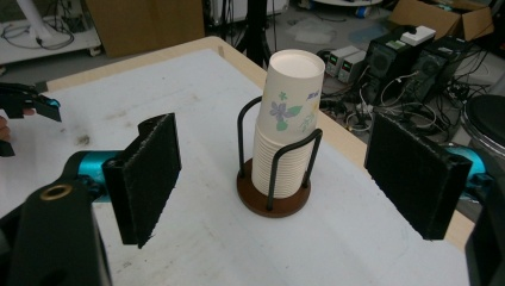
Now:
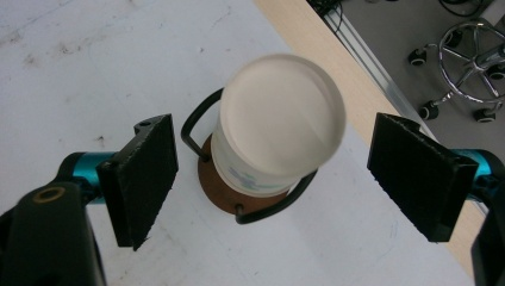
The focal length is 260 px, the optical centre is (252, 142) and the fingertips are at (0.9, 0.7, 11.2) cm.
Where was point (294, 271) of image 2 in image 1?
[323, 266]
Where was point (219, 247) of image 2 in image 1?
[253, 243]
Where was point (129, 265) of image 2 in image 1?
[175, 256]
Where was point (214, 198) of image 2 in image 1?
[250, 206]
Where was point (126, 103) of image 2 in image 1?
[187, 146]
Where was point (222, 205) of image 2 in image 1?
[255, 210]
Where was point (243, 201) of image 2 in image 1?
[272, 204]
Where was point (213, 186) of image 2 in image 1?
[250, 196]
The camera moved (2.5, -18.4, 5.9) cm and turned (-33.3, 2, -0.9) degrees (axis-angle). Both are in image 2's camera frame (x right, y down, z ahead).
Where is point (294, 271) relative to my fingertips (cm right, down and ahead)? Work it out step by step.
Match in image 1: (323, 266)
Lens distortion: small
With the camera's turn undone = (323, 266) rotated by (33.3, -2, 0.9) degrees = (307, 107)
Disparity in y = 107 − 271 = -164 px
Pixels from centre = 107 − 142 = -35 px
Depth = (focal length × move down − pixels from centre × move ahead) ÷ disparity = (260 × (-18.4) − (-35) × 5.9) ÷ (-164) = (-4784 − (-206.5)) ÷ (-164) = -4577.5 ÷ (-164) = 27.9 cm
Right of the camera = (x − centre x) × depth ÷ focal length = (294 − 252) × 27.9 ÷ 260 = 4.5 cm
Down from the camera = (y − centre y) × depth ÷ focal length = (271 − 142) × 27.9 ÷ 260 = 13.8 cm
Offset = (right, down, depth) − fingertips = (4.5, 13.8, 27.9) − (0.9, 0.7, 11.2) = (3.6, 13.1, 16.7) cm
If I closed now, would that point be between the fingertips? no
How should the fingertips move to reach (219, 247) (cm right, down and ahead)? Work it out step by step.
Match in image 1: (253, 243)
Lens distortion: small
With the camera's turn undone = (253, 243) rotated by (33.3, -2, 0.9) degrees = (243, 86)
Disparity in y = 86 − 247 = -161 px
Pixels from centre = 86 − 142 = -56 px
Depth = (focal length × move down − pixels from centre × move ahead) ÷ disparity = (260 × (-18.4) − (-56) × 5.9) ÷ (-161) = (-4784 − (-330.4)) ÷ (-161) = -4453.6 ÷ (-161) = 27.7 cm
Right of the camera = (x − centre x) × depth ÷ focal length = (219 − 252) × 27.7 ÷ 260 = -3.5 cm
Down from the camera = (y − centre y) × depth ÷ focal length = (247 − 142) × 27.7 ÷ 260 = 11.2 cm
Offset = (right, down, depth) − fingertips = (-3.5, 11.2, 27.7) − (0.9, 0.7, 11.2) = (-4.4, 10.5, 16.5) cm
If I closed now, would that point be between the fingertips? no
